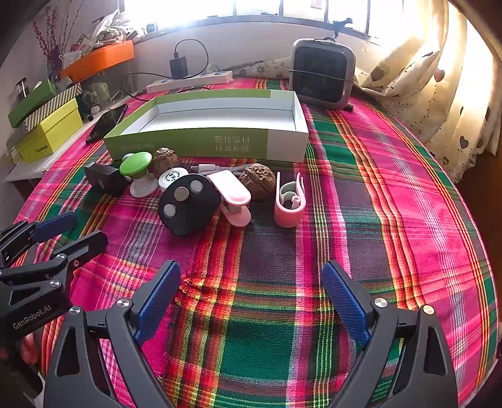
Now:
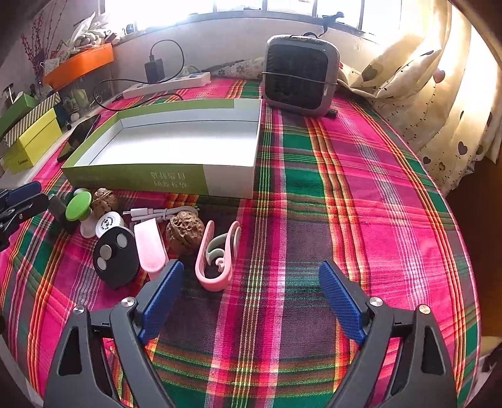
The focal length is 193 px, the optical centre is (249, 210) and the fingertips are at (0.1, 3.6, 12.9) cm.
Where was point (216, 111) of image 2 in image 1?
[254, 99]
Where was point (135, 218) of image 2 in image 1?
[202, 172]
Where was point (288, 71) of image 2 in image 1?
[312, 70]
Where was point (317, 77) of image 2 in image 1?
[337, 75]
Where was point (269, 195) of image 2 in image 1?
[315, 161]
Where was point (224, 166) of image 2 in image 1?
[286, 132]
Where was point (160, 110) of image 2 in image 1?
[198, 97]
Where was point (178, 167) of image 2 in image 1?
[244, 131]
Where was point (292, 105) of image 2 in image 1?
[316, 99]
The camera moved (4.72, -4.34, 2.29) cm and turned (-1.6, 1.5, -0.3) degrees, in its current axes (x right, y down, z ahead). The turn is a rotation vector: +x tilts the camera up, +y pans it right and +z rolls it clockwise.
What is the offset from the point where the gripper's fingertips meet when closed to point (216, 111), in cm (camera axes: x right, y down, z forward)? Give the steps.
Same point in image 1: (254, 99)
Lens distortion: too large to triangulate
Depth by eye ≈ 24.1 cm
Right of the camera ≈ -4.6 cm
Down from the camera ≈ -13.8 cm
Offset = (right, down, depth) - fingertips = (-4.6, -13.8, 24.1) - (0.1, 3.6, 12.9) = (-4.7, -17.4, 11.2) cm
Between the fingers? no
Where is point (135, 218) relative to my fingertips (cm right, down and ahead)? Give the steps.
Same point in image 1: (202, 172)
Lens distortion: too large to triangulate
Depth by eye ≈ 13.5 cm
Right of the camera ≈ -9.2 cm
Down from the camera ≈ 0.6 cm
Offset = (right, down, depth) - fingertips = (-9.2, 0.6, 13.5) - (0.1, 3.6, 12.9) = (-9.3, -3.0, 0.6) cm
Between the fingers? no
